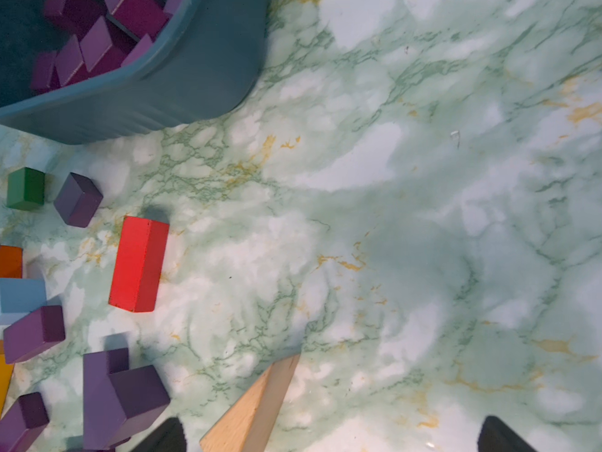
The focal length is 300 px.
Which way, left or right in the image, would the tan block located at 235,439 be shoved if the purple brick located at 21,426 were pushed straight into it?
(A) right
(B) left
A
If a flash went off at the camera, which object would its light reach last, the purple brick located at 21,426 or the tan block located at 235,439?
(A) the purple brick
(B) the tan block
A
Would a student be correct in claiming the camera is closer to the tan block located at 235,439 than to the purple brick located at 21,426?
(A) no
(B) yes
B
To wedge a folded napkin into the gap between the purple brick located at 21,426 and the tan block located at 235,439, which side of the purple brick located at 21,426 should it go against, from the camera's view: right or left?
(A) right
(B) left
A
